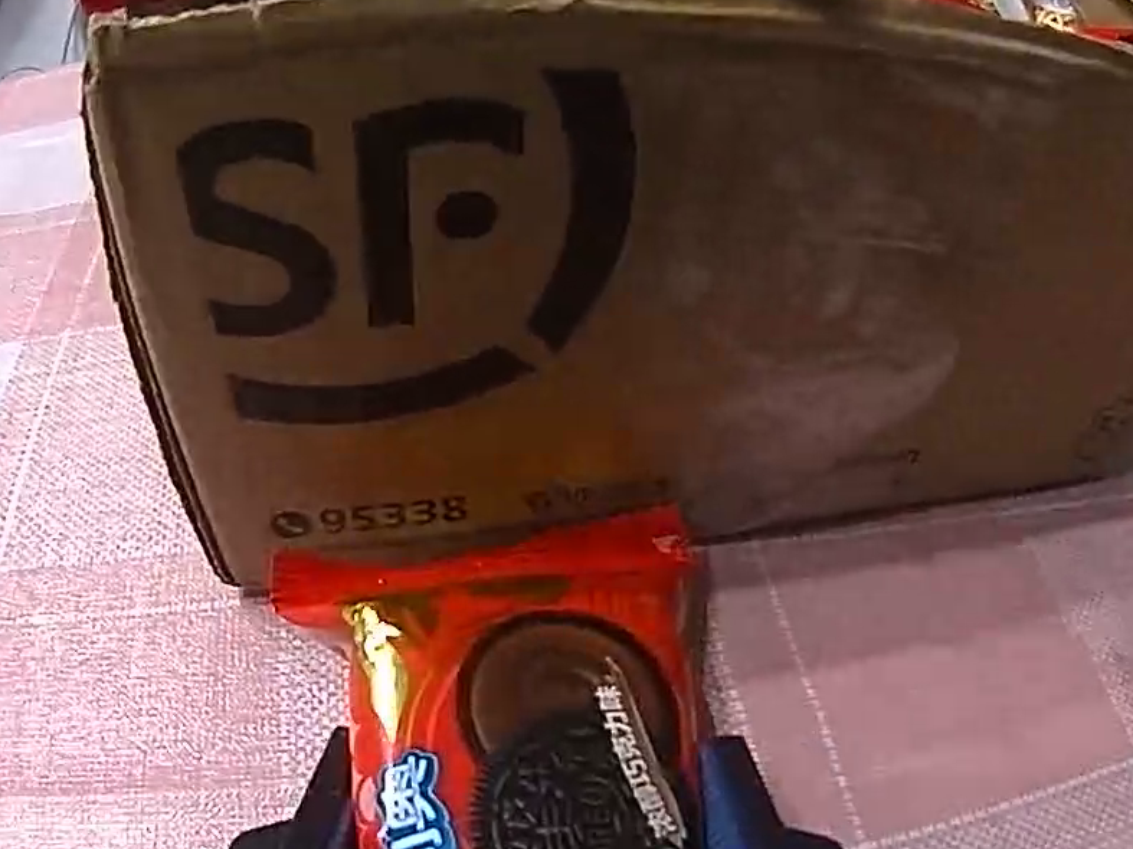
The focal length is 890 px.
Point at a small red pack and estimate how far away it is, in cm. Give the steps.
Pixel: (518, 687)
Opposite edges: (357, 803), (693, 763)
Size in pixels = sqrt((693 - 357)^2 + (803 - 763)^2) = 338 px
Actual size ≈ 4.3 cm
Distance from the camera = focal length * actual size / size in pixels = 890 * 4.3 / 338 = 11.3 cm
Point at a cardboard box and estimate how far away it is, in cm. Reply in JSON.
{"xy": [462, 258], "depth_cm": 10.6}
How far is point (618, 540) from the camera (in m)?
0.137
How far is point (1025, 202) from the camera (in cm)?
11.3
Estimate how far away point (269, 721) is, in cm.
14.4
